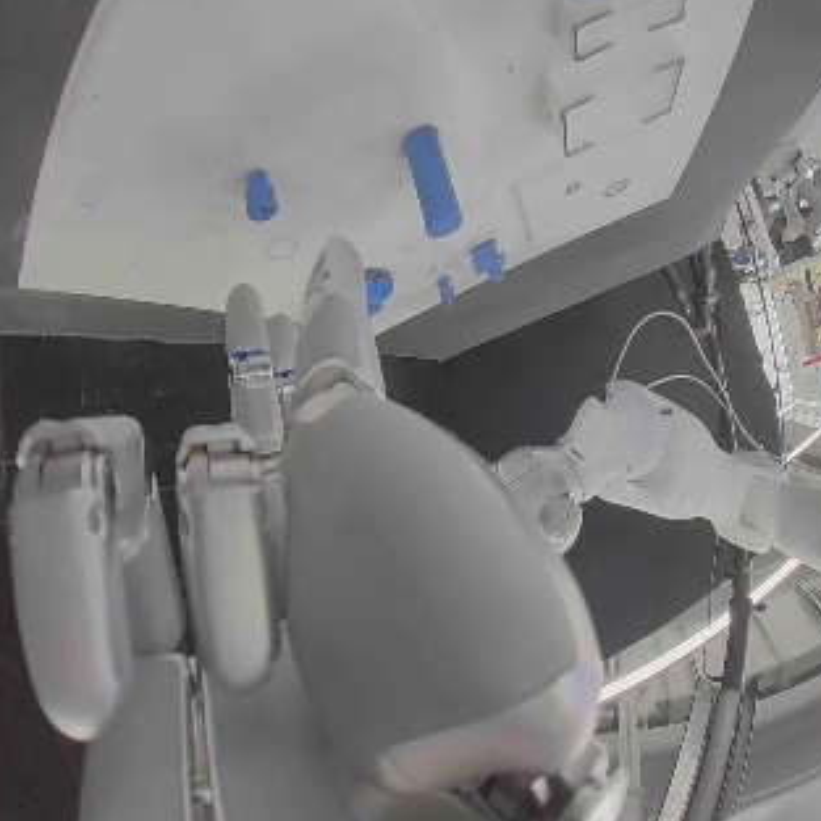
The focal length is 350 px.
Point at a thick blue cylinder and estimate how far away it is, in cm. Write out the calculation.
Position in the image: (441, 216)
Edge pixels: (418, 130), (447, 234)
Size in pixels = √((447 − 418)² + (234 − 130)²) = 108 px
True size ≈ 4.1 cm
Depth = focal length × true size / size in pixels = 350 × 4.1 / 108 = 13.3 cm
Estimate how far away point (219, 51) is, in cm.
8.6
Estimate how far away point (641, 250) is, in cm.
45.8
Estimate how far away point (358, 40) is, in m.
0.10
